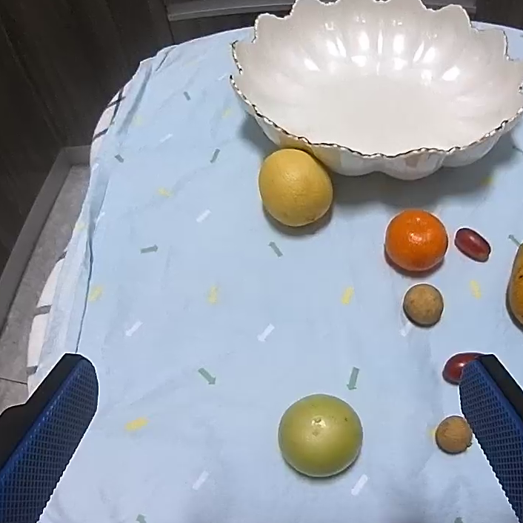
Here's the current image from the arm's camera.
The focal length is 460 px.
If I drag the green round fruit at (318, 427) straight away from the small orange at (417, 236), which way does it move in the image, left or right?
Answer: Left.
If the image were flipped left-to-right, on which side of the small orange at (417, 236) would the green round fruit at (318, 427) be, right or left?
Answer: Right.
